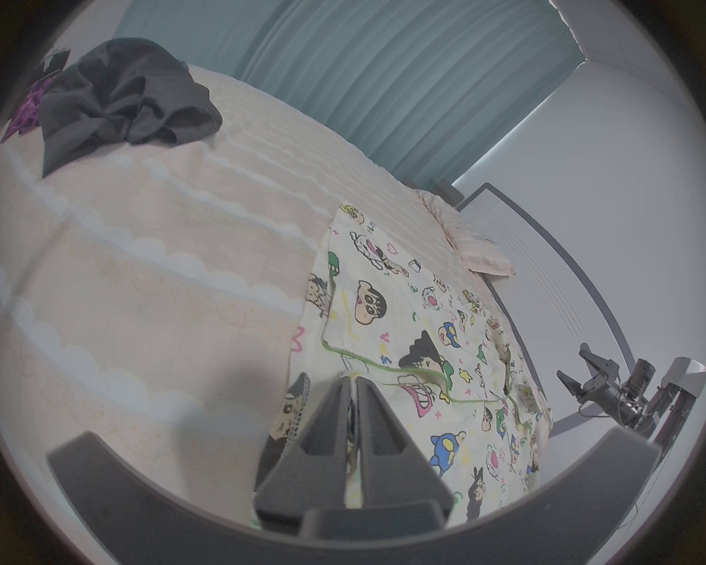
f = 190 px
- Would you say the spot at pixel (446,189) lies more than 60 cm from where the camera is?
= Yes.
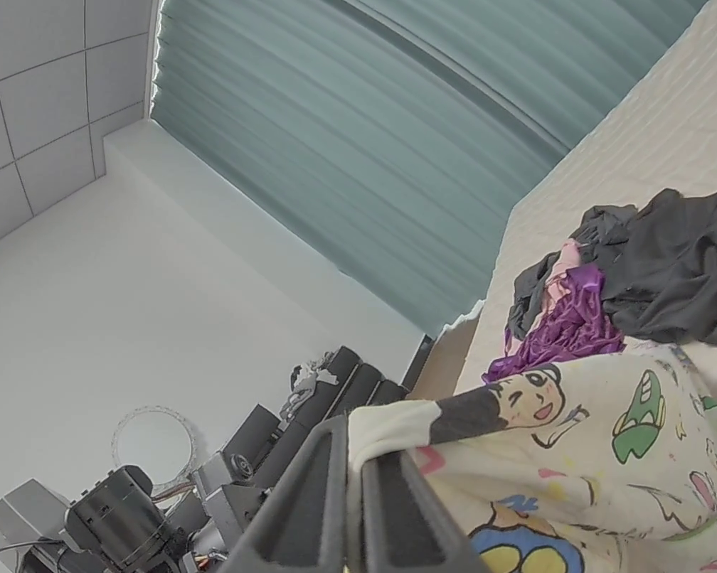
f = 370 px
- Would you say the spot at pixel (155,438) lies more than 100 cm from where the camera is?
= Yes.
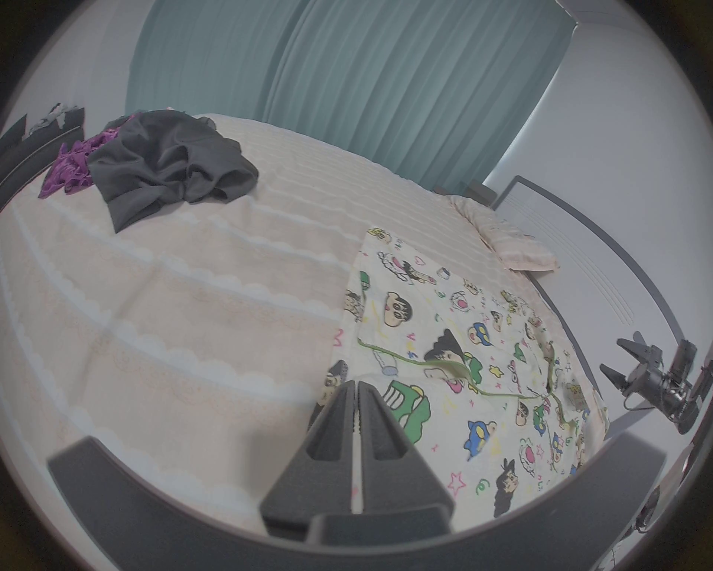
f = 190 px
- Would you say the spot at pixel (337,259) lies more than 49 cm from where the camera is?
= No.
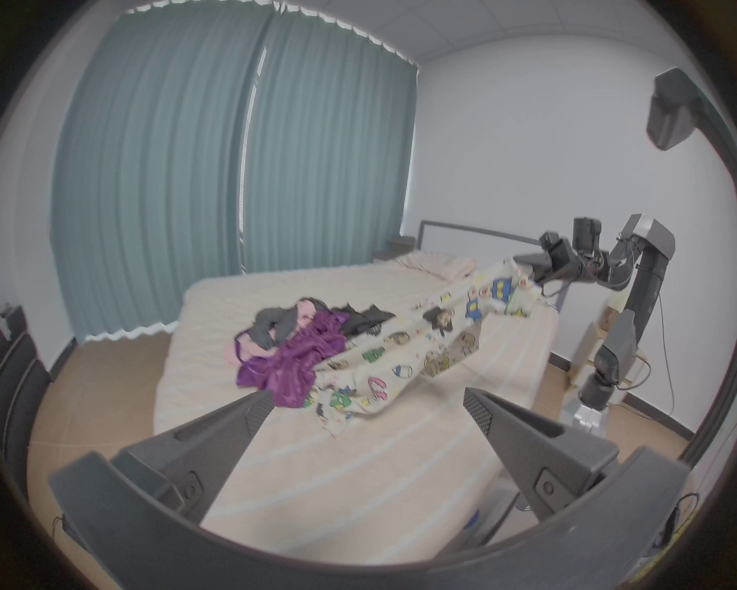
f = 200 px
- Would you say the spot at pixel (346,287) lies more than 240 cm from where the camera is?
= No.
